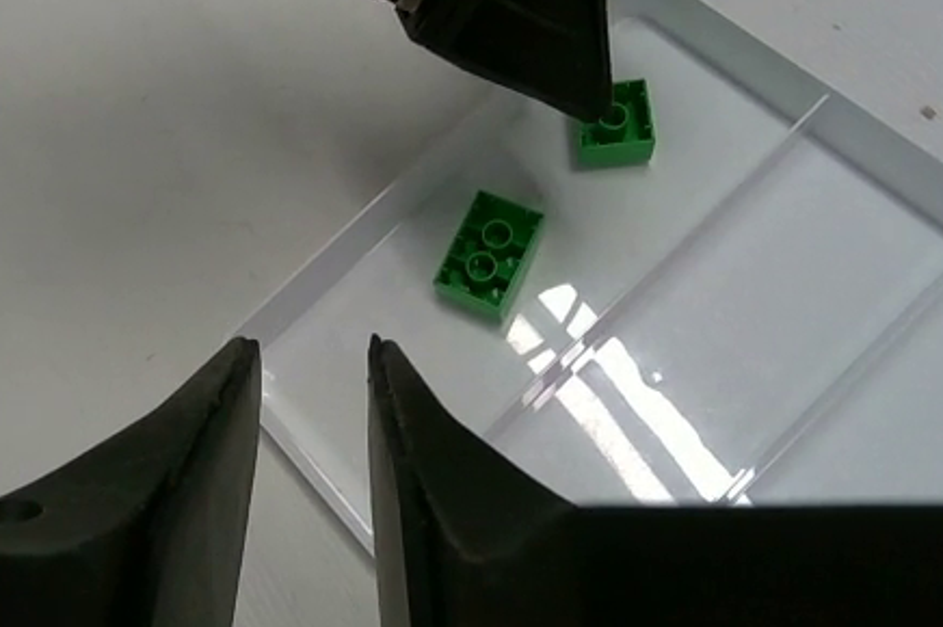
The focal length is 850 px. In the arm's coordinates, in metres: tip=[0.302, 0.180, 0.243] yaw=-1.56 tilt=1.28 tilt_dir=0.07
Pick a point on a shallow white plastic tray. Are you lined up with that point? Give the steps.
Shallow white plastic tray: pixel (784, 312)
Where the gripper would land, going straight down: (441, 505)
Error right in the picture ≈ 0.146 m
Error up in the picture ≈ 0.074 m
Picture right, in the arm's axes = (cos(yaw), sin(yaw)) = (cos(-1.56), sin(-1.56)) = (0.011, -1.000)
Picture up, in the arm's axes = (-sin(yaw), cos(yaw)) = (1.000, 0.011)
Move = error right × picture right + error up × picture up = 0.146 × (0.011, -1.000) + 0.074 × (1.000, 0.011) = (0.076, -0.145) m
Goal = tip + move = (0.302, 0.180) + (0.076, -0.145) = (0.378, 0.035) m
Distance to move = √(0.076² + (-0.145)²) = 0.164 m
Lined up (within 0.02 m)? 0.164 ≥ 0.02, so no
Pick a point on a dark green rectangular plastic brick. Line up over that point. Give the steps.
Dark green rectangular plastic brick: pixel (489, 254)
Where the gripper would land, going straight down: (441, 505)
Error right in the picture ≈ 0.026 m
Error up in the picture ≈ 0.101 m
Picture right, in the arm's axes = (cos(yaw), sin(yaw)) = (cos(-1.56), sin(-1.56)) = (0.011, -1.000)
Picture up, in the arm's axes = (-sin(yaw), cos(yaw)) = (1.000, 0.011)
Move = error right × picture right + error up × picture up = 0.026 × (0.011, -1.000) + 0.101 × (1.000, 0.011) = (0.101, -0.025) m
Goal = tip + move = (0.302, 0.180) + (0.101, -0.025) = (0.403, 0.155) m
Distance to move = √(0.101² + (-0.025)²) = 0.104 m
Lined up before the move (within 0.02 m)? 0.104 ≥ 0.02, so no
